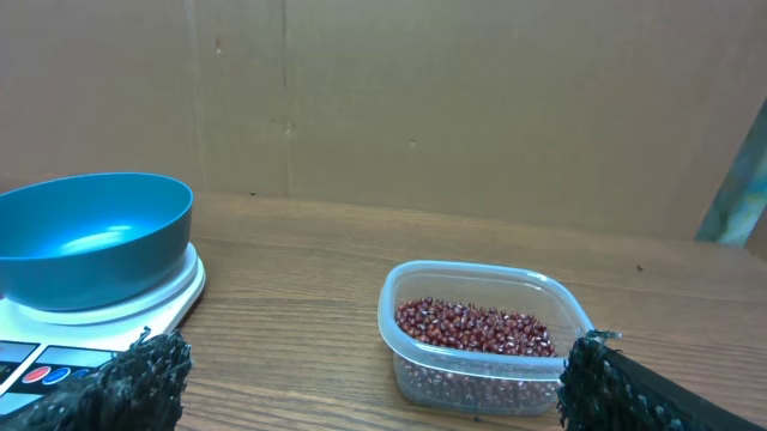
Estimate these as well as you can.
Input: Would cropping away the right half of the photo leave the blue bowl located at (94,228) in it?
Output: Yes.
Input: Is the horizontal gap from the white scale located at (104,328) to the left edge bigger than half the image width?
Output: No.
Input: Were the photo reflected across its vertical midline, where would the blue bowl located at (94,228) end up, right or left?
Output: Right.
